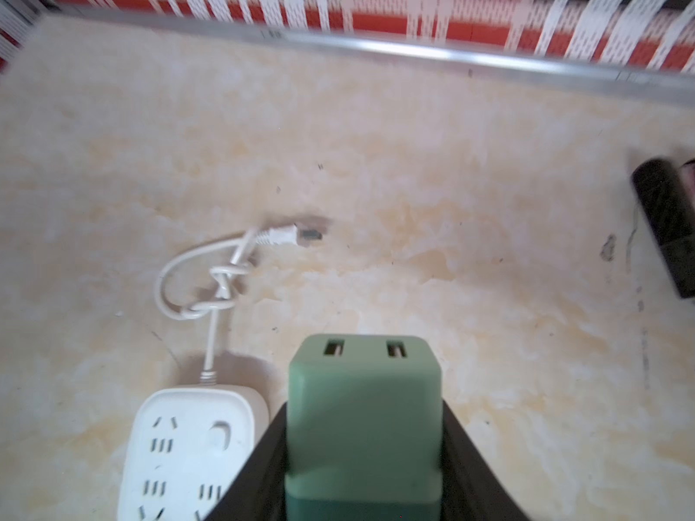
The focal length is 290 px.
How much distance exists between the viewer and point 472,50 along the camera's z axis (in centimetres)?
33.1

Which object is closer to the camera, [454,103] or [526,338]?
[526,338]

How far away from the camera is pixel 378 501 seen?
74mm

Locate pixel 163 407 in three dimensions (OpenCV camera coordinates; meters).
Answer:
(-0.138, 0.104, 0.228)

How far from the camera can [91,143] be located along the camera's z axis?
34.7 cm

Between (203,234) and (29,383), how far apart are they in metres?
0.199

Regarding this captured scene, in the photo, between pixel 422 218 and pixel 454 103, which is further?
pixel 454 103

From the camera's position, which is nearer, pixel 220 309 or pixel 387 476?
pixel 387 476

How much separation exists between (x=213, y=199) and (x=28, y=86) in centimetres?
32.4

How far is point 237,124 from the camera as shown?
1.060 feet

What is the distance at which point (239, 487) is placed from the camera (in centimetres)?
6.3

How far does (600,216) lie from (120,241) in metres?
0.455

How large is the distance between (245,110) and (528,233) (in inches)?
12.33

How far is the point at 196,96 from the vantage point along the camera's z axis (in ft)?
1.124

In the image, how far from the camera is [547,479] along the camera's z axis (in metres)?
0.203

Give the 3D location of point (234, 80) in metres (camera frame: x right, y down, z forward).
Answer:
(-0.130, -0.196, 0.341)

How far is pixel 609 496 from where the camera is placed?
0.195 m

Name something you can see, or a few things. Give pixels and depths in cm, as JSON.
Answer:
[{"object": "green plug", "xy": [362, 392], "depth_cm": 7.3}]
